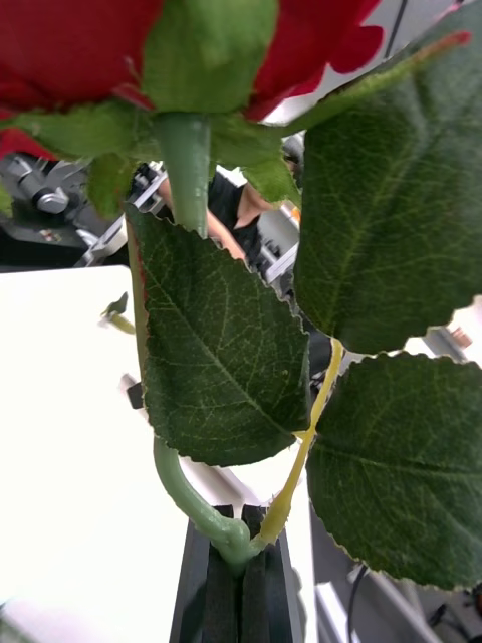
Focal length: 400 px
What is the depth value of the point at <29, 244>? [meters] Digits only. 2.030
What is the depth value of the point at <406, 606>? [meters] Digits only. 2.431
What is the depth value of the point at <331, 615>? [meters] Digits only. 1.915
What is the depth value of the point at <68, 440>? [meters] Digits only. 0.475
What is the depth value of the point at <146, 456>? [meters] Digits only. 0.569
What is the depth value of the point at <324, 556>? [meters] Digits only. 2.447
